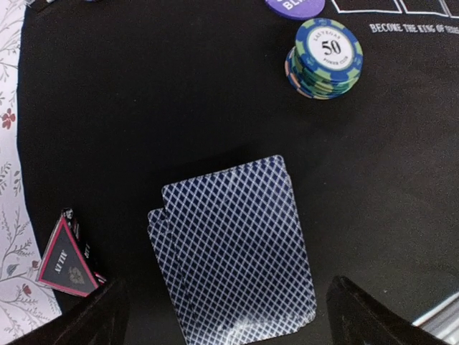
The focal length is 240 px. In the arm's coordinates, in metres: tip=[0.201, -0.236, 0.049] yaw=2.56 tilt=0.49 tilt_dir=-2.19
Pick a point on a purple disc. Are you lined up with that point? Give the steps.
Purple disc: pixel (300, 10)
Where the gripper would land: (227, 277)
Gap right in the picture ~ 0.050 m
Gap up in the picture ~ 0.164 m
Picture right, in the arm's axes = (cos(yaw), sin(yaw)) = (cos(2.56), sin(2.56)) = (-0.836, 0.549)
Picture up, in the arm's axes = (-sin(yaw), cos(yaw)) = (-0.549, -0.836)
Move = gap right * picture right + gap up * picture up = 0.050 * (-0.836, 0.549) + 0.164 * (-0.549, -0.836) = (-0.132, -0.110) m
New position = tip + move = (0.201, -0.236) + (-0.132, -0.110) = (0.069, -0.346) m
Distance to move = sqrt((-0.132)**2 + (-0.110)**2) = 0.172 m
Lined up (within 0.02 m)? 0.172 >= 0.02, so no
